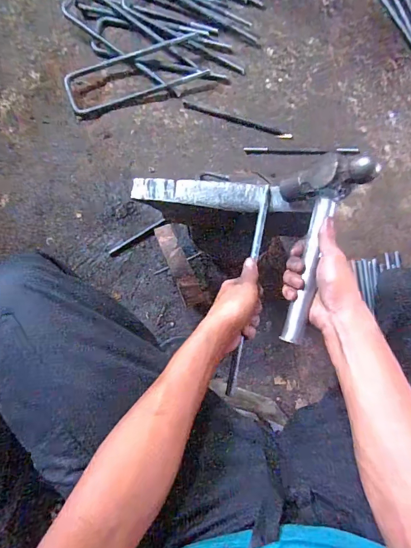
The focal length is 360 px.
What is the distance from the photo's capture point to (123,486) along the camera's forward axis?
31.0 cm

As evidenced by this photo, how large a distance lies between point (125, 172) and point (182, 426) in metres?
0.70

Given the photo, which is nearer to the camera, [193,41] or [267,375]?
[267,375]

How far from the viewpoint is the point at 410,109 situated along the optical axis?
1.00 metres

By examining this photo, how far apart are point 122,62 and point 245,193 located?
63.8 cm

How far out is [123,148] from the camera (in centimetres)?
91.5

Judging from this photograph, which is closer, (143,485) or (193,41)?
(143,485)

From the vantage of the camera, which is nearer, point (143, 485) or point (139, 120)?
point (143, 485)

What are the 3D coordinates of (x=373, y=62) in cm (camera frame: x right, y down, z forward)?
(47.6, -59.9, 102.6)

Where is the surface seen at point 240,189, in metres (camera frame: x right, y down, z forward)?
(0.054, -0.129, 0.552)

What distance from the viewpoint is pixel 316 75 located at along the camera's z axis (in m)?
0.99

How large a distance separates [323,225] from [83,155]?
27.38 inches

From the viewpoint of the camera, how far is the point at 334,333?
0.41 meters

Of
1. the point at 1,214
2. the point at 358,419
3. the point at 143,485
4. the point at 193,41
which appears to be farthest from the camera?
the point at 193,41

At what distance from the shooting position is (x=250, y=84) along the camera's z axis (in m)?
0.97

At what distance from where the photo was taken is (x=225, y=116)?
3.100 feet

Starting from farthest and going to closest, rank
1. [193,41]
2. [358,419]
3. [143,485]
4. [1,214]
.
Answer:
1. [193,41]
2. [1,214]
3. [358,419]
4. [143,485]

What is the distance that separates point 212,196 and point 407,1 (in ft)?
3.45

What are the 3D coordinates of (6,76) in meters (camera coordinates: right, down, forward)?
(-0.509, -0.503, 0.923)

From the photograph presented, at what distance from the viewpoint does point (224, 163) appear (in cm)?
92.8

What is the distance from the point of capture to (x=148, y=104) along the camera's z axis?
36.42 inches

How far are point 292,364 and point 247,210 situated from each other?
461 millimetres

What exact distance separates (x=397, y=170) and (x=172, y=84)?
631 millimetres
